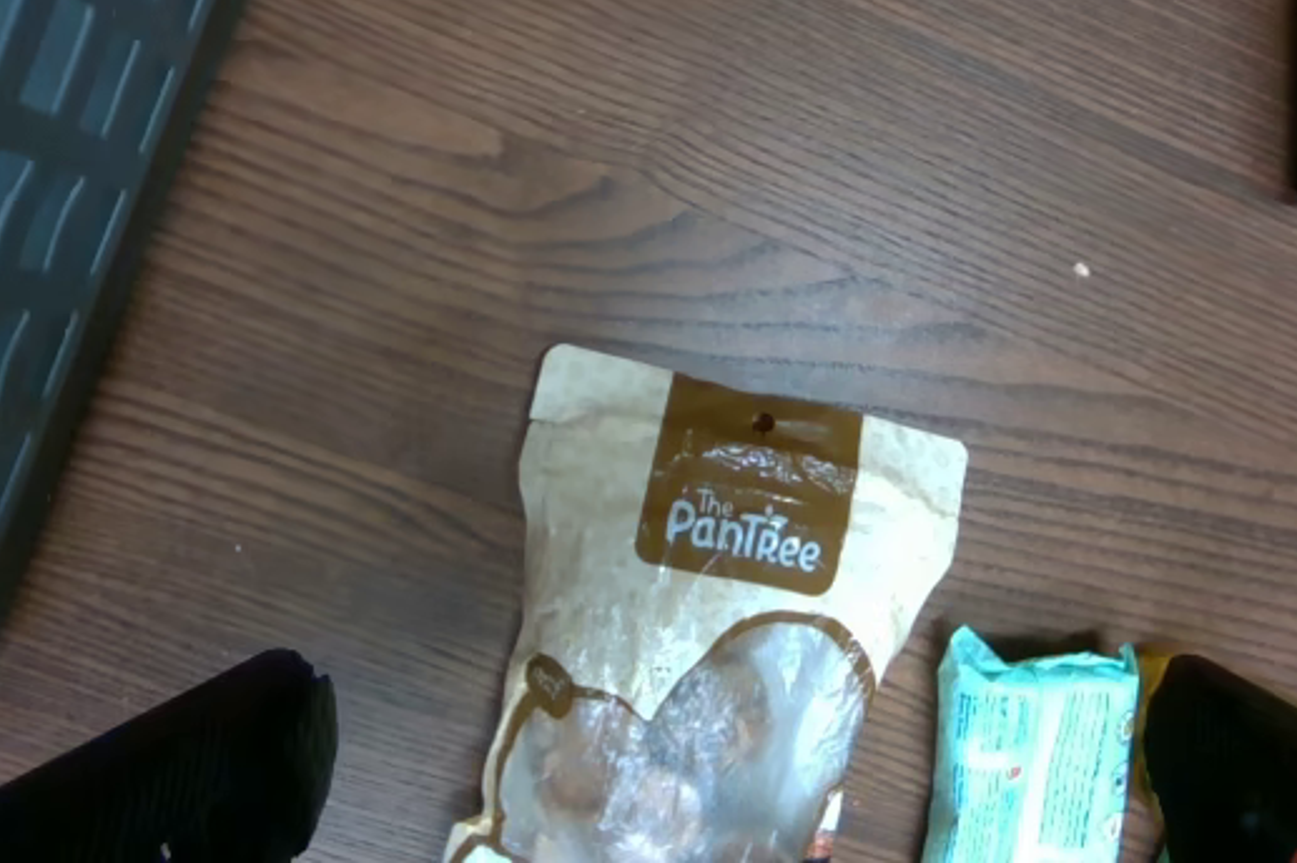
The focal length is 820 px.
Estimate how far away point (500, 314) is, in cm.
28.4
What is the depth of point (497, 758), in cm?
28.0
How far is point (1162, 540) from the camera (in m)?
0.323
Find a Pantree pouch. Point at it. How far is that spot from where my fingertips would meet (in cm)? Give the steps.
Where the fingertips would meet: at (707, 701), depth ≈ 9.5 cm
Pantree pouch: at (743, 515), depth ≈ 27.0 cm
Ahead = object depth − fingertip depth = 27.0 − 9.5 = 17.5 cm
Right of the fingertips ≈ 1.0 cm
Down from the fingertips ≈ 0.0 cm
Distance = √(ahead² + right² + down²) = √(17.5² + 1.0² + 0.0²) = 17.5 cm
